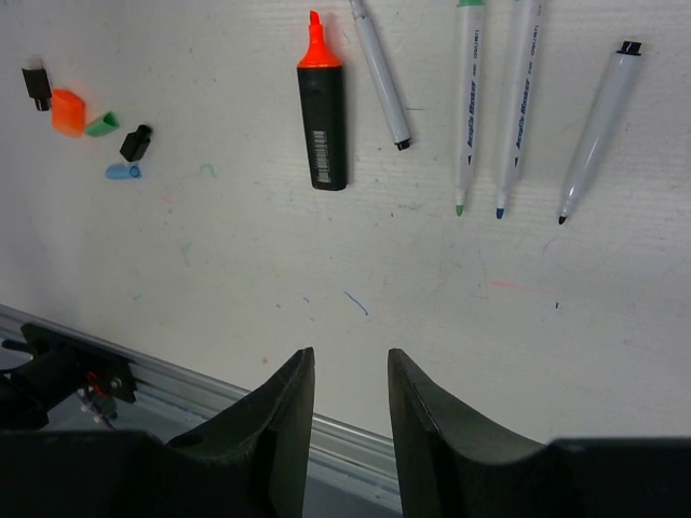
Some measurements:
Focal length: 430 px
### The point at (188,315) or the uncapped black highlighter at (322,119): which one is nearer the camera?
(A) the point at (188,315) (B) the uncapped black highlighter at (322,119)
B

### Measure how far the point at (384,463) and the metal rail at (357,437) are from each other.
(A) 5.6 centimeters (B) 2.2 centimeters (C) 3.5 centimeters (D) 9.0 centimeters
C

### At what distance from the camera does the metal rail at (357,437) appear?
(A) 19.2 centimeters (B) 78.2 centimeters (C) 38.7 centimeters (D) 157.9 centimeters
C

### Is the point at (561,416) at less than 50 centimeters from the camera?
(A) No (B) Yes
B

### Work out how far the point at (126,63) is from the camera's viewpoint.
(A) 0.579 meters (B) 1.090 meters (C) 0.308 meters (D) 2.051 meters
C

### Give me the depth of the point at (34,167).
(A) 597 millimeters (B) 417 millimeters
B

